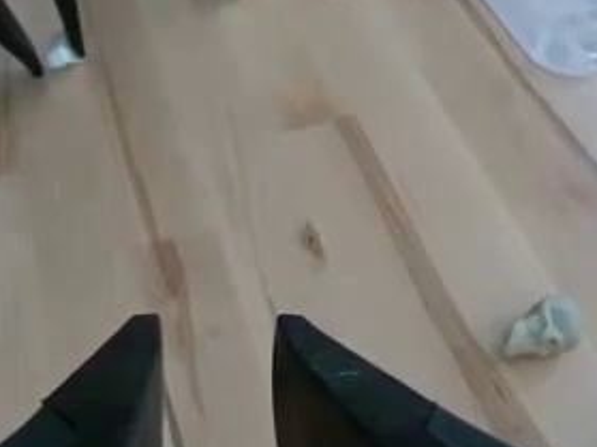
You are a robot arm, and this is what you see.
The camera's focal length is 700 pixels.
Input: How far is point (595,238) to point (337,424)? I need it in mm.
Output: 289
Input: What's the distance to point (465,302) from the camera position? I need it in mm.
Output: 317
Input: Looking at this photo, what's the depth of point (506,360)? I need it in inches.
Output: 12
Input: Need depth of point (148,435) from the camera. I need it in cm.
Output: 8
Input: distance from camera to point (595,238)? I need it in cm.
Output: 34
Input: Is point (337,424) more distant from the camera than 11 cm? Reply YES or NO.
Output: NO
